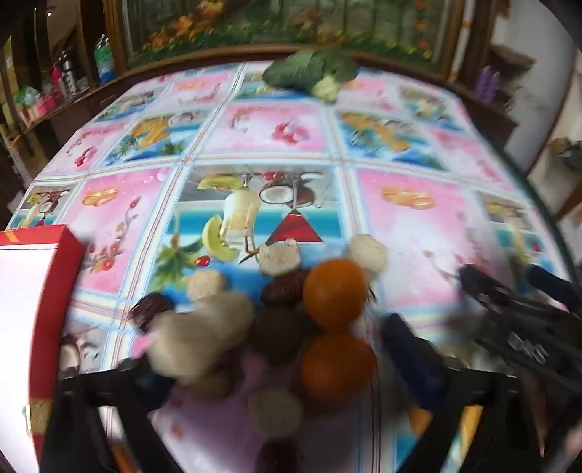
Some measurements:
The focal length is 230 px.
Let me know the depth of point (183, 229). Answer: 15.0 centimetres
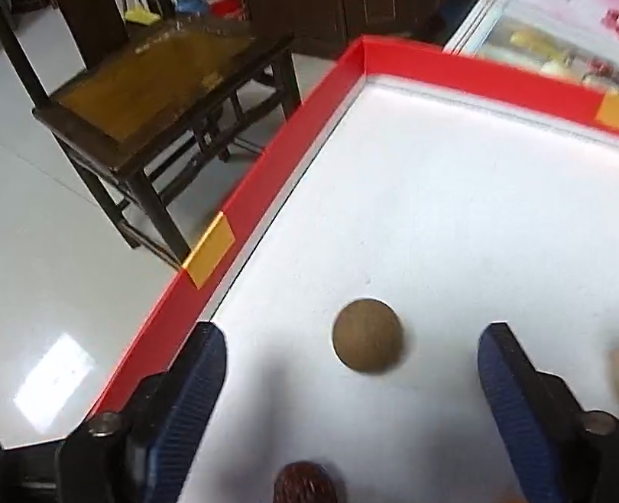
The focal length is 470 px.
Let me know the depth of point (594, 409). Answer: 12.9 centimetres
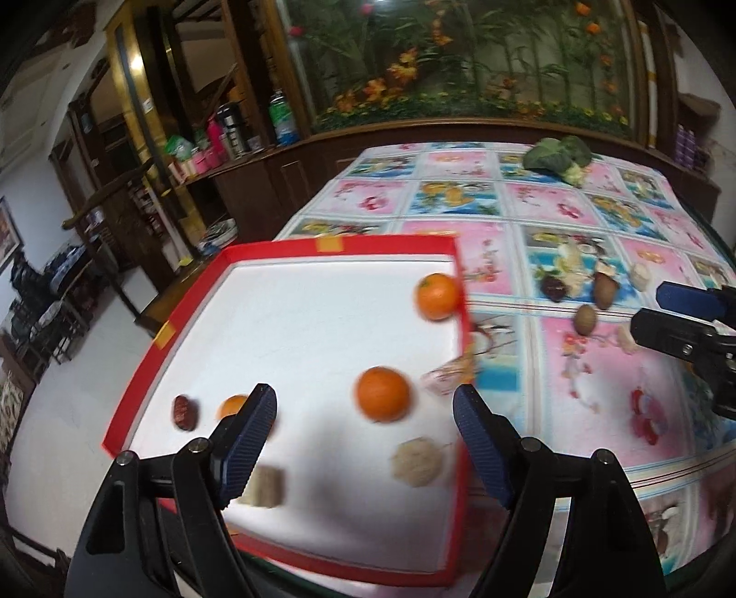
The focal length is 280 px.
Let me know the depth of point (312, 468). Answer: 14.7 centimetres
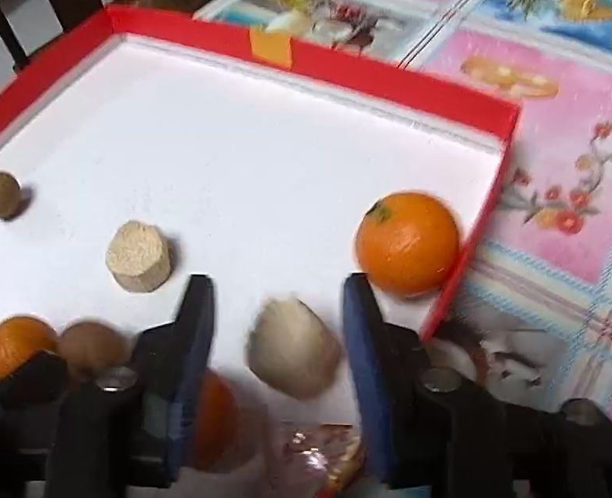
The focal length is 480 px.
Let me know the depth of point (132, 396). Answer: 7.6 centimetres
